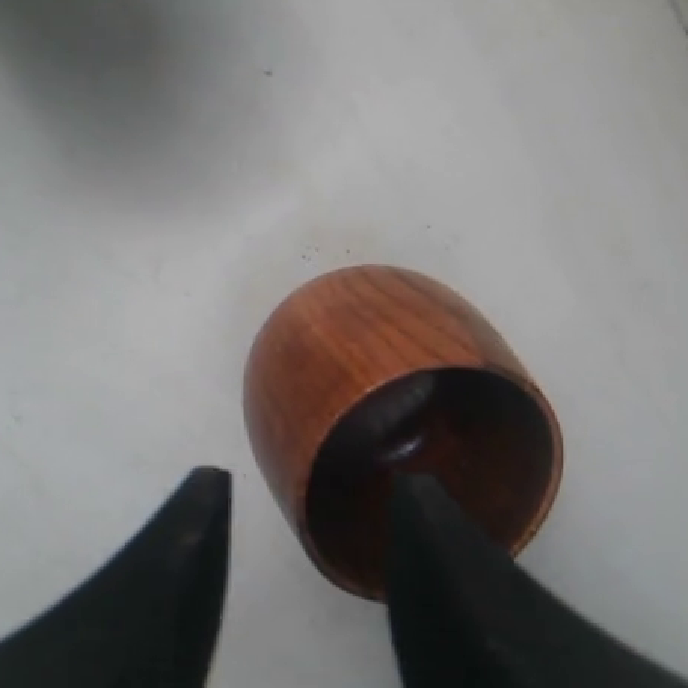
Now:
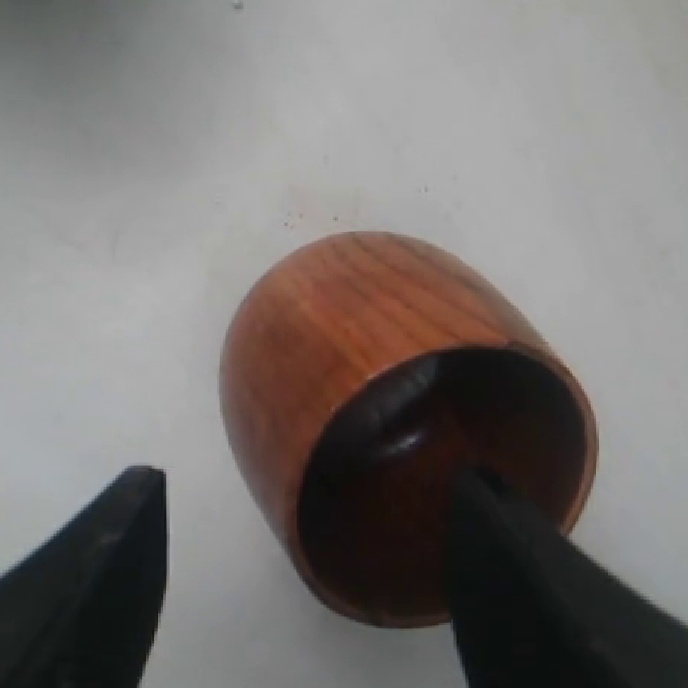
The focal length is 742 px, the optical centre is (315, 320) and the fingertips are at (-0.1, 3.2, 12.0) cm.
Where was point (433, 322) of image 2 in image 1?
[423, 345]
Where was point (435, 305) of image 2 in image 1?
[425, 331]
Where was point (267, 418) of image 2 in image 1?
[283, 423]
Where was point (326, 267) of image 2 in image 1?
[335, 296]
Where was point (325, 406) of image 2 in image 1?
[330, 414]
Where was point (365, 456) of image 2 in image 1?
[369, 457]
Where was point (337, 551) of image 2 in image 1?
[340, 535]
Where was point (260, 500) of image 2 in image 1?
[275, 490]
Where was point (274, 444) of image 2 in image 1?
[288, 444]
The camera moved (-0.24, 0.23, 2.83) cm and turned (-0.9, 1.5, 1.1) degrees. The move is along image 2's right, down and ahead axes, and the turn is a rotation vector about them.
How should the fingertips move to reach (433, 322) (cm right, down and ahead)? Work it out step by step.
Same point in image 1: (423, 345)
Lens distortion: small
Corrected for the turn = (423, 345) rotated by (0.9, -1.5, -1.1) degrees = (404, 331)
Disparity in x = 404 - 433 = -29 px
Pixels from centre = 404 - 315 = 89 px
Depth = (focal length * move right - pixels from centre * move ahead) / disparity = (742 * (-0.24) - 89 * 2.83) / (-29) = (-178.08 - 251.87) / (-29) = -429.95 / (-29) = 14.8 cm
Right of the camera = (x - centre x) * depth / focal length = (433 - 315) * 14.8 / 742 = 2.4 cm
Down from the camera = (y - centre y) * depth / focal length = (322 - 320) * 14.8 / 742 = 0.0 cm
Offset = (right, down, depth) - fingertips = (2.4, 0.0, 14.8) - (-0.1, 3.2, 12.0) = (2.5, -3.2, 2.8) cm
Between the fingers? no
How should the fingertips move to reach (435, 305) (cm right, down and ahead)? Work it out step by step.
Same point in image 1: (425, 331)
Lens distortion: small
Corrected for the turn = (425, 331) rotated by (0.9, -1.5, -1.1) degrees = (405, 317)
Disparity in x = 405 - 435 = -30 px
Pixels from centre = 405 - 315 = 90 px
Depth = (focal length * move right - pixels from centre * move ahead) / disparity = (742 * (-0.24) - 90 * 2.83) / (-30) = (-178.08 - 254.7) / (-30) = -432.78 / (-30) = 14.4 cm
Right of the camera = (x - centre x) * depth / focal length = (435 - 315) * 14.4 / 742 = 2.3 cm
Down from the camera = (y - centre y) * depth / focal length = (305 - 320) * 14.4 / 742 = -0.3 cm
Offset = (right, down, depth) - fingertips = (2.3, -0.3, 14.4) - (-0.1, 3.2, 12.0) = (2.4, -3.5, 2.4) cm
Between the fingers? no
